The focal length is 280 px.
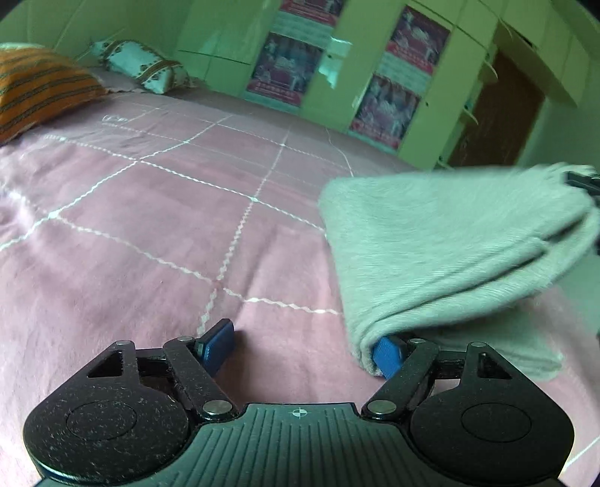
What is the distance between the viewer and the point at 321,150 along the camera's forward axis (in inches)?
25.78

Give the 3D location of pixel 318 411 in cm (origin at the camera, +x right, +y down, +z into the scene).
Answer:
(0.5, 3.7, 6.3)

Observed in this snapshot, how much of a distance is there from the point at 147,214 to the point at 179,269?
74mm

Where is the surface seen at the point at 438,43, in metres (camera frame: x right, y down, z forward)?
(1.010, -1.584, 1.392)

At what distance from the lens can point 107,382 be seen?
6.2cm

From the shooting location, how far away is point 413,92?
5.400 feet

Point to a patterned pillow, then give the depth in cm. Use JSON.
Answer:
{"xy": [142, 70], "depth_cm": 64.0}

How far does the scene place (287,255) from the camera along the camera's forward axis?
23.2cm

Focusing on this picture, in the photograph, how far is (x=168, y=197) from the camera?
241 millimetres

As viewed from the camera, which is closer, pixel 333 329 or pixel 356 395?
pixel 356 395

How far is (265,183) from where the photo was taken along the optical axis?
35.9 centimetres

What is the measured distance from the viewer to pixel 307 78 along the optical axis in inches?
63.44

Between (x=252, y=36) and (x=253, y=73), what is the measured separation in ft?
0.951

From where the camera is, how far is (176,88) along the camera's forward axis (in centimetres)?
82.5

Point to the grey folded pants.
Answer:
(443, 239)

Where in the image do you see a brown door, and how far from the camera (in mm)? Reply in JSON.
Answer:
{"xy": [494, 120], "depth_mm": 2087}

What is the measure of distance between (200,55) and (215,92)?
0.811m

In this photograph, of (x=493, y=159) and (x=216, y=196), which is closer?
(x=216, y=196)

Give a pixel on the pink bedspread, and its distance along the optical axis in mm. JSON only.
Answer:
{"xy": [150, 224], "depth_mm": 197}

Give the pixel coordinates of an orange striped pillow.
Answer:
(34,90)

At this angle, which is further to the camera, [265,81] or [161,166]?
[265,81]

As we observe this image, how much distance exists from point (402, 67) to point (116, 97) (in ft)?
6.018
